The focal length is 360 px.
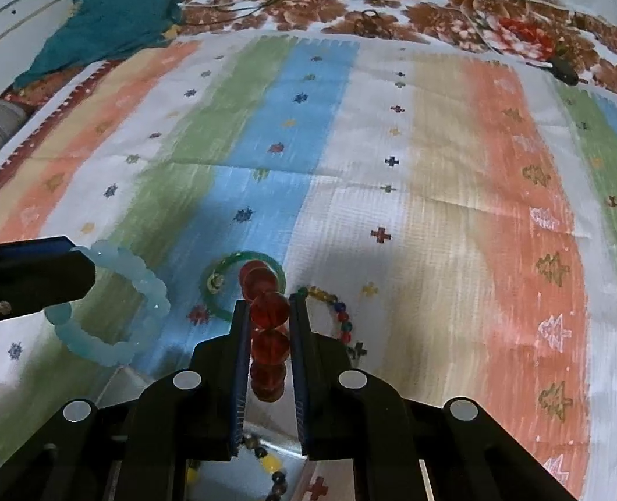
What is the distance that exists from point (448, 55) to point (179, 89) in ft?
1.61

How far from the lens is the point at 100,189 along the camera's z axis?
1.327 feet

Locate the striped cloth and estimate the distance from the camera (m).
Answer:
(451, 196), 0.363 m

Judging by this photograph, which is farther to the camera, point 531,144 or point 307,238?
point 531,144

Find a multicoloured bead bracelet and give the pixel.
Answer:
(337, 311)

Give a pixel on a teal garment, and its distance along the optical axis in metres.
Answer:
[119, 4], 0.684 metres

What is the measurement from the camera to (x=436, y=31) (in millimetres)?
611

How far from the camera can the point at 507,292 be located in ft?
0.97

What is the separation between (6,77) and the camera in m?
0.67

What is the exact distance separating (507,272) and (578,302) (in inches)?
3.57

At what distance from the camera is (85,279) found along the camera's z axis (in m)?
0.11

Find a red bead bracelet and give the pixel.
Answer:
(268,330)

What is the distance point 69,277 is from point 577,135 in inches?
24.84

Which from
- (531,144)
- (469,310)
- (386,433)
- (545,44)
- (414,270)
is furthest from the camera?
(545,44)

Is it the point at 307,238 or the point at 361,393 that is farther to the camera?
the point at 307,238

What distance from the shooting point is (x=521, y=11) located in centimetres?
59.9

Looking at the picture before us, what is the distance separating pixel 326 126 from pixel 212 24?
1.701ft

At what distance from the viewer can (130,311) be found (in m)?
0.30

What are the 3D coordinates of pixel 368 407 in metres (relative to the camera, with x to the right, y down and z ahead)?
(0.014, 0.034, 0.073)

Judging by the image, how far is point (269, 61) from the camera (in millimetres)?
565

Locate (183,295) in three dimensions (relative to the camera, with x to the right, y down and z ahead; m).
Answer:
(-0.116, 0.043, 0.317)
